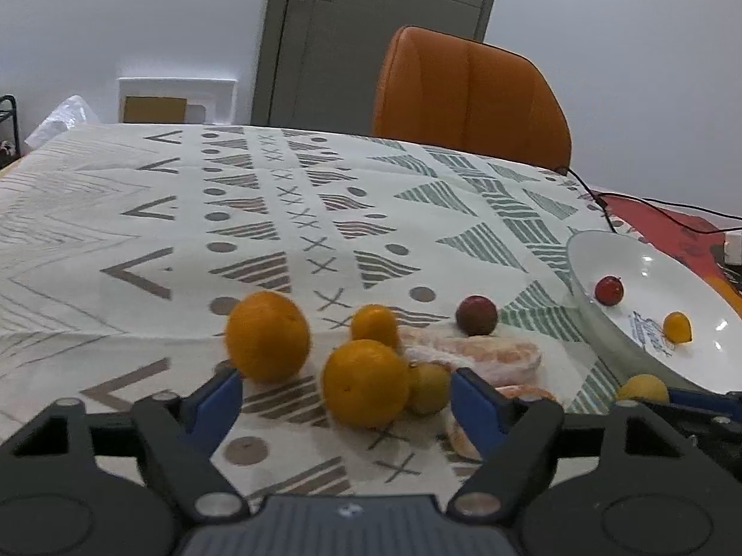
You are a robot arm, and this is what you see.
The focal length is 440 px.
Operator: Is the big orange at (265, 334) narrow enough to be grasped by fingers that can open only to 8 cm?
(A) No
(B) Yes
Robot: B
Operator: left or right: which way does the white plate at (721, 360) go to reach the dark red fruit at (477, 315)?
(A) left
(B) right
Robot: A
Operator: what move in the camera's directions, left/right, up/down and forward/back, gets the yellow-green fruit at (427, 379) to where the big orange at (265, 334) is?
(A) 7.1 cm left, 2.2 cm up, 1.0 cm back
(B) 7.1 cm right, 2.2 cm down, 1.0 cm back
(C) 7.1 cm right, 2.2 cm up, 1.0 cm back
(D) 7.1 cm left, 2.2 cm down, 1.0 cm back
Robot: A
